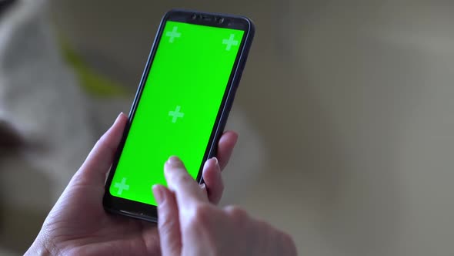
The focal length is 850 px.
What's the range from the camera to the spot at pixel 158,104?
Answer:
24.8in
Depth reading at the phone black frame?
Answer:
23.7in
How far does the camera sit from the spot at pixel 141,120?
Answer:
24.8in
